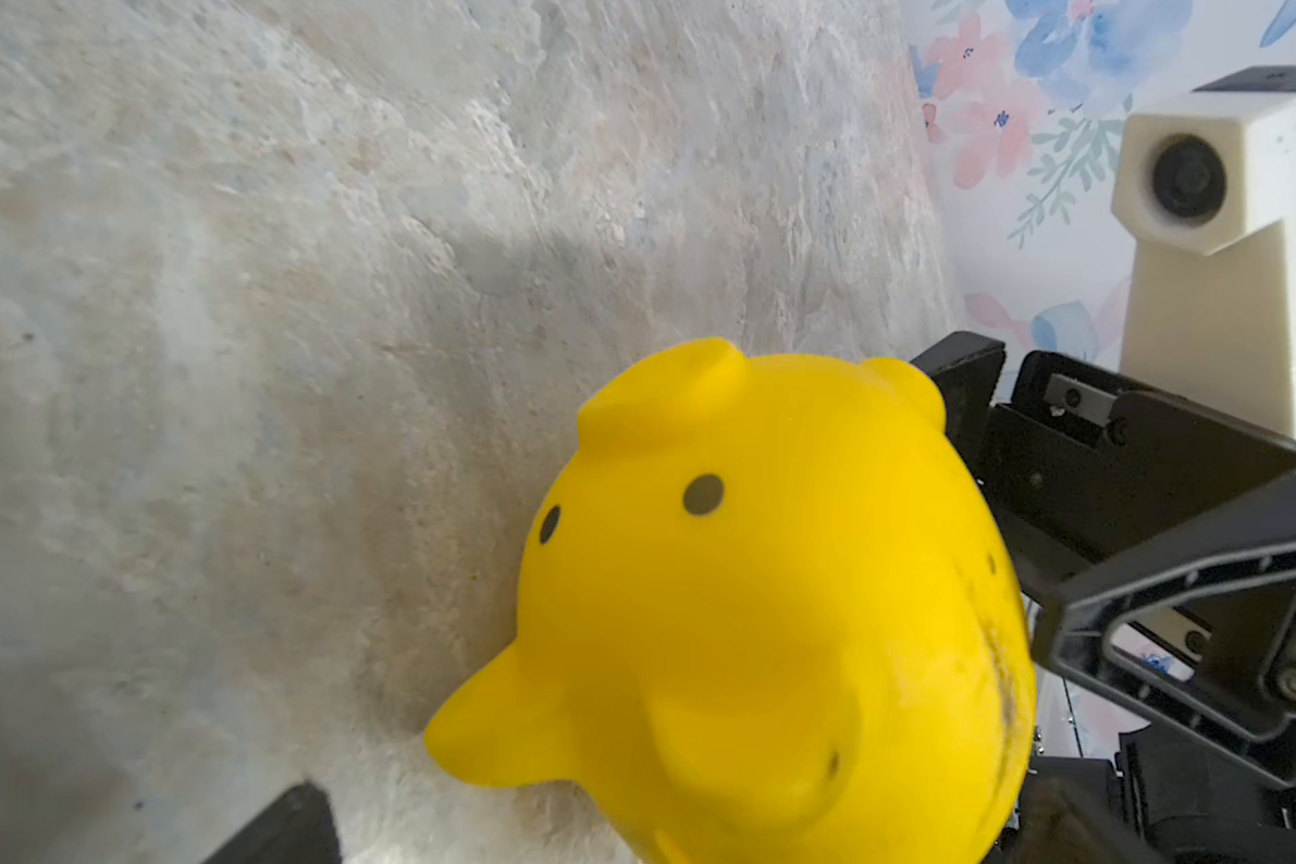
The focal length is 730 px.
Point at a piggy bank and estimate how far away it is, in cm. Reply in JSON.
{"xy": [763, 665], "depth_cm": 10.7}
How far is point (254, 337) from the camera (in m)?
0.130
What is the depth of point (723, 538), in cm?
11.4
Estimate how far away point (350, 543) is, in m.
0.137
